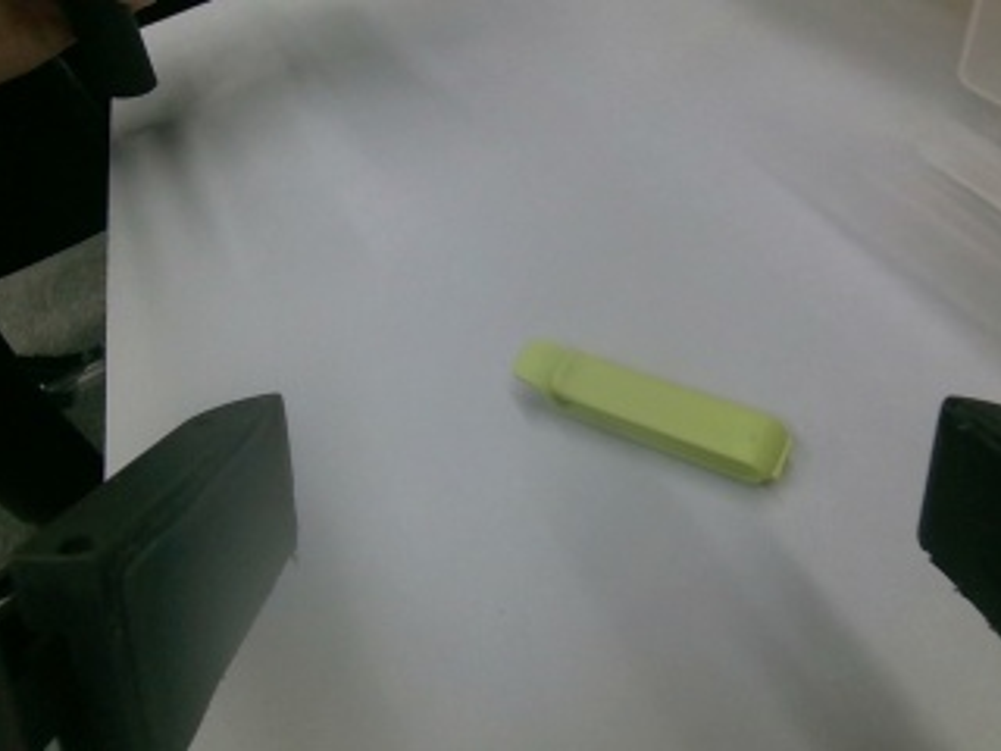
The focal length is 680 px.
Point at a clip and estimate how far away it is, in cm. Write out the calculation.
Location: (655, 414)
Edges: (513, 366), (786, 457)
Span in the image = √((786 − 513)² + (457 − 366)²) = 288 px
Real span ≈ 6.8 cm
Distance = focal length × real span ÷ span in the image = 680 × 6.8 ÷ 288 = 16.1 cm
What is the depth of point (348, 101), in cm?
29.0
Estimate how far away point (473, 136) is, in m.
0.256
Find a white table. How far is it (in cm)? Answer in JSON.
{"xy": [398, 204], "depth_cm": 24.1}
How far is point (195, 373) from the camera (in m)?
0.213
